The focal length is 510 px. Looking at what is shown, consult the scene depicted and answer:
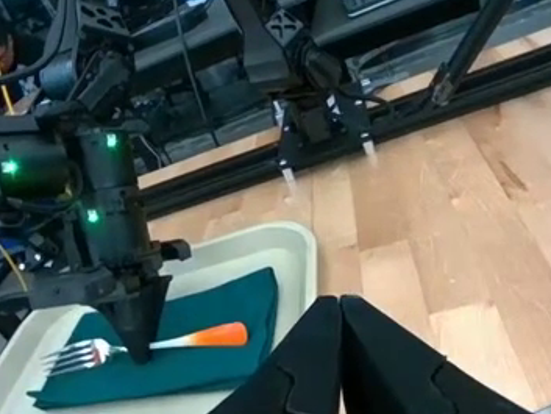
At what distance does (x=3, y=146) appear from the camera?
1.226 ft

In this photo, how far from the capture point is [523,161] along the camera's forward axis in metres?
0.490

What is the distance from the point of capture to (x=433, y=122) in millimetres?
625

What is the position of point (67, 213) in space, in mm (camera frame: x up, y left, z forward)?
(-5, 171, 415)

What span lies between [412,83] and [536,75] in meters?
0.175

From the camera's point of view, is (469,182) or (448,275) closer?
(448,275)

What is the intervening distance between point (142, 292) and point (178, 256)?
0.084 meters

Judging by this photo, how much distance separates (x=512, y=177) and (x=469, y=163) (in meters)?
0.055

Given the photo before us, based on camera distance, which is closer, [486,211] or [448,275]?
[448,275]

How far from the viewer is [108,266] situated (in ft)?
1.324

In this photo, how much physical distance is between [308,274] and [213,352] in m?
0.105

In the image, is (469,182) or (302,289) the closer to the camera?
(302,289)

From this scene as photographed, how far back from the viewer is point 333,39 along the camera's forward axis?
895 millimetres

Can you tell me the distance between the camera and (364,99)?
2.160 ft

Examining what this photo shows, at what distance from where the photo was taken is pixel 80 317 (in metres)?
0.560

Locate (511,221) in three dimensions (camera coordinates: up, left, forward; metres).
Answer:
(-0.012, -0.200, 0.427)

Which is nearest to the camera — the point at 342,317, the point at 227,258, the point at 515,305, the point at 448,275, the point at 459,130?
the point at 342,317

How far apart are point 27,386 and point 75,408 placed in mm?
91

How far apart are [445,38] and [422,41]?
48 mm

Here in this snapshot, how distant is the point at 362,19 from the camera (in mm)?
891

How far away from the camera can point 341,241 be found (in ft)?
1.637

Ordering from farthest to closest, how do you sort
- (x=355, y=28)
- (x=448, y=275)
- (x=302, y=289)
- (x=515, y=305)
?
(x=355, y=28) > (x=302, y=289) > (x=448, y=275) > (x=515, y=305)

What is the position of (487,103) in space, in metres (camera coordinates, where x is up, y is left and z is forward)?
(0.122, -0.254, 0.608)
